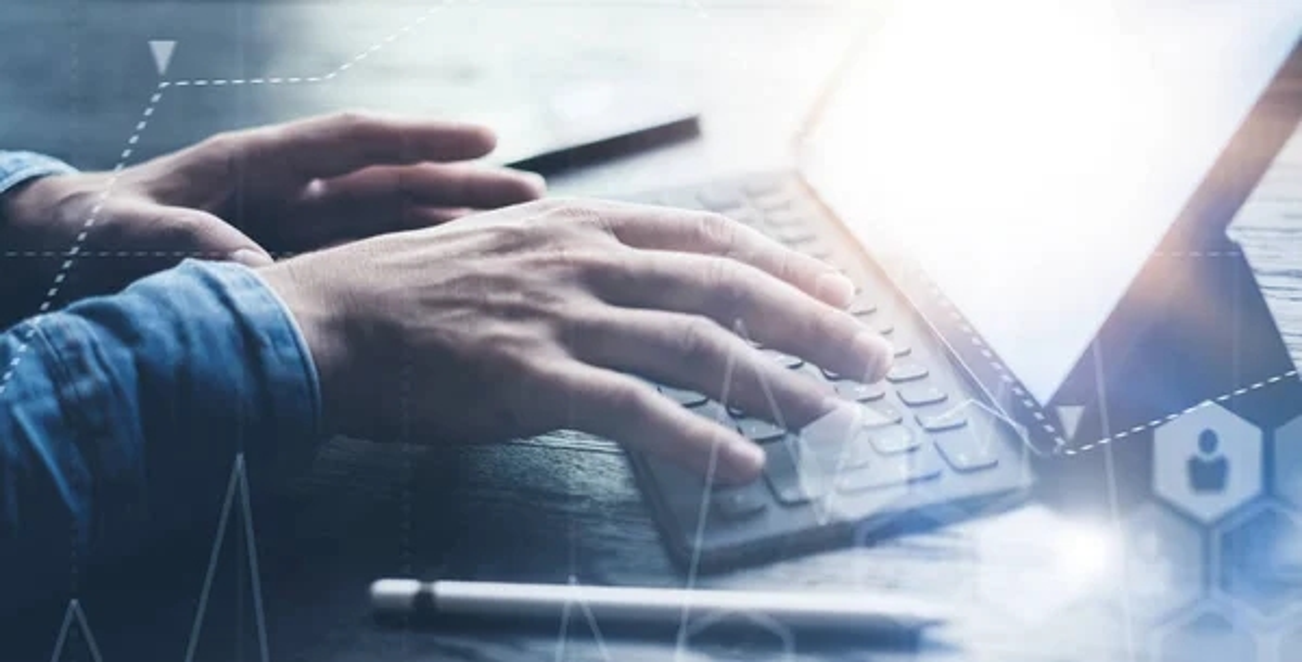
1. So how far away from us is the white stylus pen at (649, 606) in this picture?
53.7 cm
